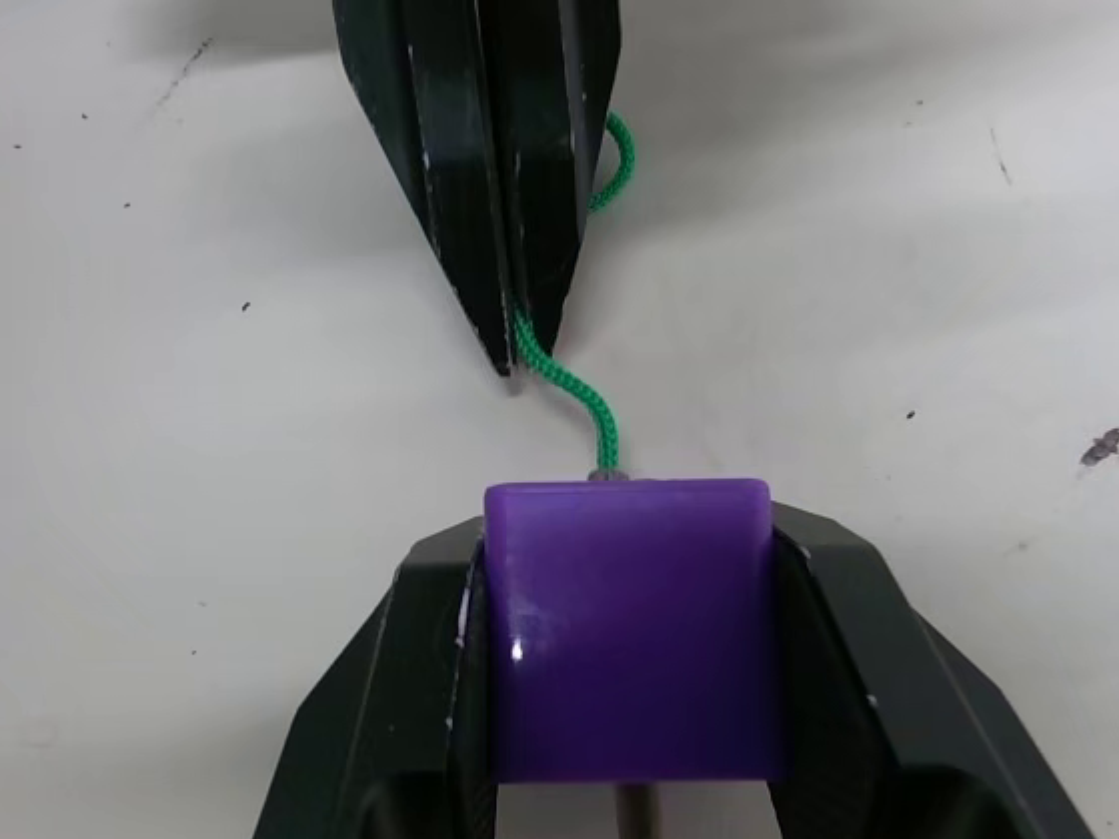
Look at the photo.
> Please tell me the depth of the purple block as seen from the camera.
(a) 35 mm
(b) 77 mm
(c) 168 mm
b
> Could you tell me the width of the purple block?
(a) 27 mm
(b) 6 mm
(c) 13 mm
(d) 57 mm
a
